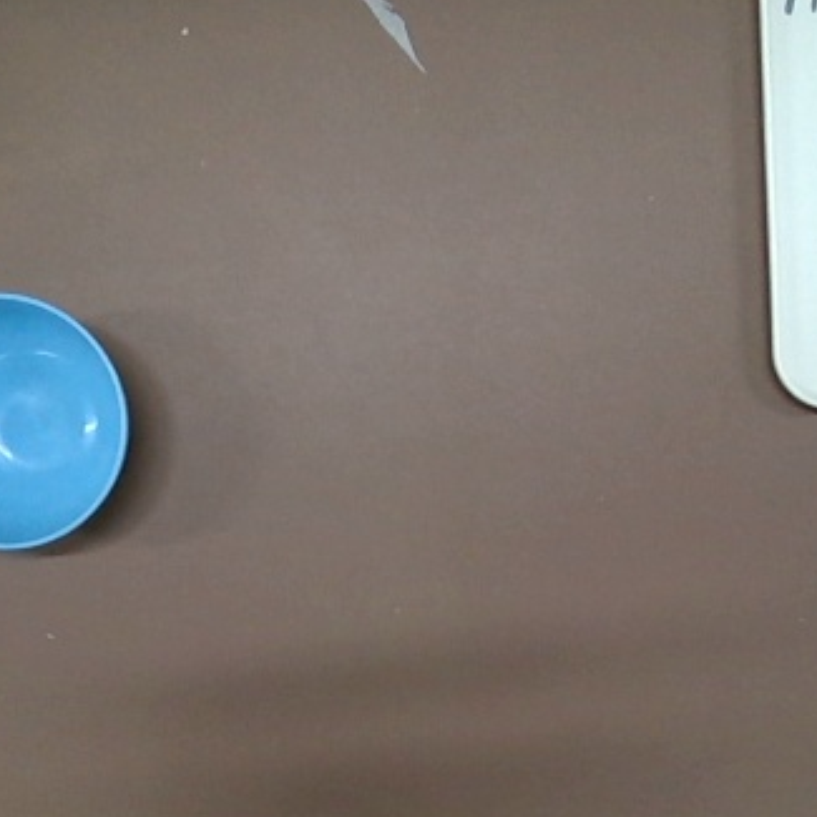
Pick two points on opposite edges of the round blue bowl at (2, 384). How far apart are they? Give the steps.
True size ≈ 13.5 cm
Edges: (2, 295), (2, 549)
Size in pixels = 549 − 295 = 254 px
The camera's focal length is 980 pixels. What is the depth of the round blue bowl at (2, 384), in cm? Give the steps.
Distance from the camera = focal length × true size / size in pixels = 980 × 13.5 / 254 = 52.1 cm
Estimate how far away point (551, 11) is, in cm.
53.1
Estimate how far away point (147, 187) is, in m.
0.544
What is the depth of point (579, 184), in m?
0.540
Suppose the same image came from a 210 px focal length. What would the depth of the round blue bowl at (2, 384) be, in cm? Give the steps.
Distance from the camera = focal length × true size / size in pixels = 210 × 13.5 / 254 = 11.2 cm
